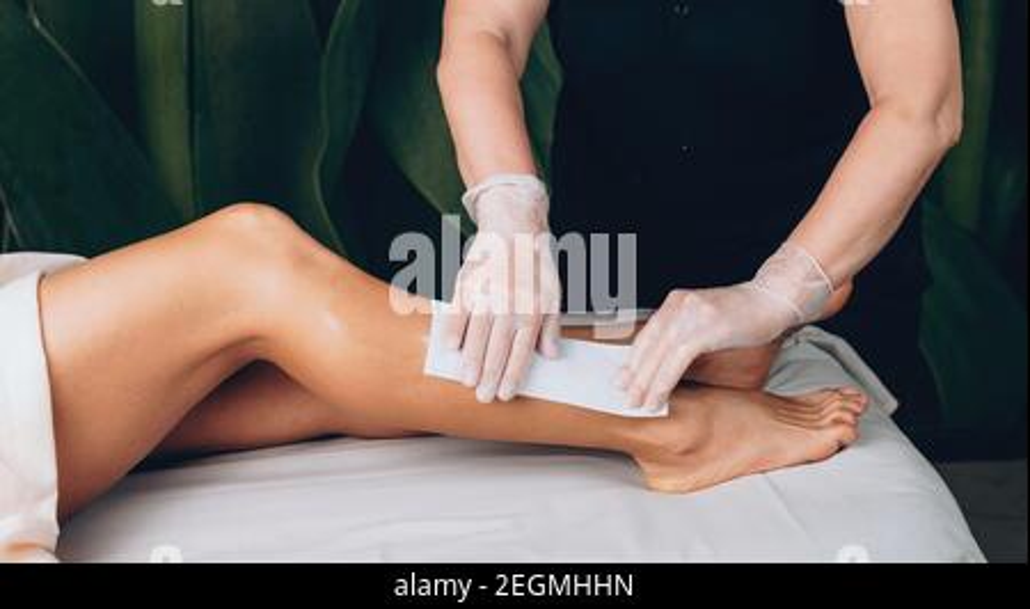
Is pixel [669, 239] further away from the camera than the woman lying on massage table @ [342, 369]? (yes/no)
yes

Is pixel [21, 101] further away from the camera than the white wax strip @ [555, 376]? (yes/no)
yes

I need the actual distance from the massage table @ [534, 500] to the white latex glove @ [506, 287], not the on-screen one.
0.20 metres

How far is the woman lying on massage table @ [342, 369] located from the white wax strip @ [555, 376]?
0.20 metres

what depth is the white latex glove @ [506, 287] at
2.17 metres

